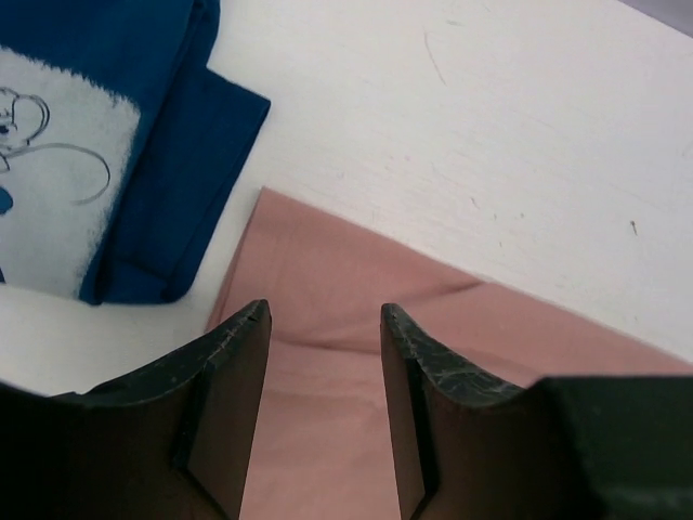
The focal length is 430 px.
Input: If I'm looking through this camera, how far away is the spot at (183, 235) in millimetres? A rough figure will do. Return JSON.
Output: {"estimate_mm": 251}
Input: How far away does the spot at (157, 238) sit from the point where this was shot in millimetres? A rough figure will do. Return JSON.
Output: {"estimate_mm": 247}
Input: How far does the spot at (82, 243) lie from the point of view of this shot in millimetres? A rough figure will do. Return JSON.
Output: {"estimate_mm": 215}
Input: Now determine: the spot at (569, 153) or the spot at (141, 321), which is farther from the camera? Return JSON.
Output: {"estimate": "spot at (569, 153)"}
Input: Is the spot at (18, 326) less than 480 millimetres away from where the picture was taken? Return JSON.
Output: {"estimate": true}
Input: How much distance separates the camera from the spot at (159, 185) in millimetres? A rough figure will do. Return JSON.
Output: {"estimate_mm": 250}
Input: How much is the distance from the spot at (159, 185) to the spot at (141, 321) in millimetres? A rough figure will do. Return JSON.
Output: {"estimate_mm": 80}
